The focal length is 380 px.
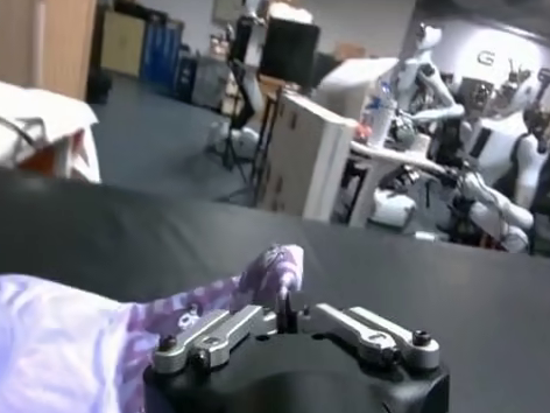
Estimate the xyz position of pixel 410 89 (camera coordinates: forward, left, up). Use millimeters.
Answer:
(2872, -1014, 875)

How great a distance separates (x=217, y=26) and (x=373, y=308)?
7528 mm

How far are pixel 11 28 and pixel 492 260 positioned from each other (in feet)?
6.938

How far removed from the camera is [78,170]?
110.6cm

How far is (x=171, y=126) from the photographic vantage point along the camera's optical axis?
172.42 inches

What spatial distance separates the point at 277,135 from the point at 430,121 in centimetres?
145.8

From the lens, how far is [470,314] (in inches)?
19.98

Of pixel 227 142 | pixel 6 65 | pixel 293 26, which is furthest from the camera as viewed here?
pixel 227 142

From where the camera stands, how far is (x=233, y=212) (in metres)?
0.603

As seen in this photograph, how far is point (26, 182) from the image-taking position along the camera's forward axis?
52.5 centimetres

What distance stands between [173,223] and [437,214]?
369.1 centimetres

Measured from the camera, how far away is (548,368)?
0.440m

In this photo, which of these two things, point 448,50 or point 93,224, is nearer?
point 93,224

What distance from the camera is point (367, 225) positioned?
300.2 centimetres

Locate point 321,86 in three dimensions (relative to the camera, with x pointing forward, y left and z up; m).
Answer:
(3.019, -0.361, 0.939)

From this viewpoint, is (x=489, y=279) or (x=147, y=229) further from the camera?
(x=489, y=279)

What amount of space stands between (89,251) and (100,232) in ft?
0.147

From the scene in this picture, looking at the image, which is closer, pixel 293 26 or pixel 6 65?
pixel 6 65

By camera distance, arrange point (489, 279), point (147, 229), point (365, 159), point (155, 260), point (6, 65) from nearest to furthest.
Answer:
point (155, 260) < point (147, 229) < point (489, 279) < point (365, 159) < point (6, 65)

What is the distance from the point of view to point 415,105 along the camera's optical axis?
3.001 metres

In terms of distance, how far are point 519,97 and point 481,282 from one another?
5.515ft

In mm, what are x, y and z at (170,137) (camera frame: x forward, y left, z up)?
(4015, 1102, 731)

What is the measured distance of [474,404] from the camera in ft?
1.166
